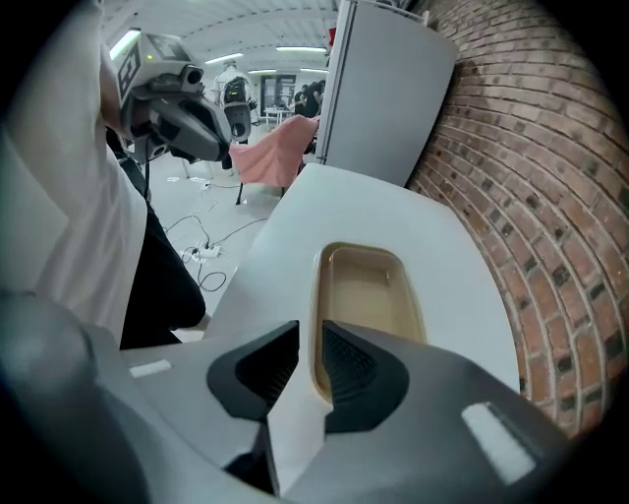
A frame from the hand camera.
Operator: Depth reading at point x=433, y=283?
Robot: 22.8 centimeters
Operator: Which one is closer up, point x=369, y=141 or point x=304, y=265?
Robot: point x=304, y=265
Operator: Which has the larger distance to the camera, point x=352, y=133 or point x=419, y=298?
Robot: point x=352, y=133
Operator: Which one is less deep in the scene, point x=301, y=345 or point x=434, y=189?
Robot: point x=301, y=345
